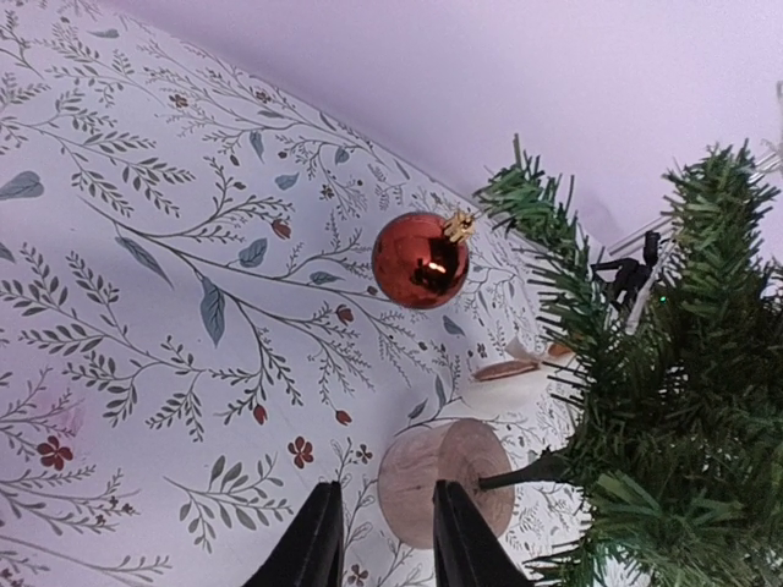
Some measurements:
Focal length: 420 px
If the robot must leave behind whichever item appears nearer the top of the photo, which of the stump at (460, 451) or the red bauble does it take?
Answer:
The stump.
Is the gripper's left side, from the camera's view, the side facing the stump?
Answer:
No.
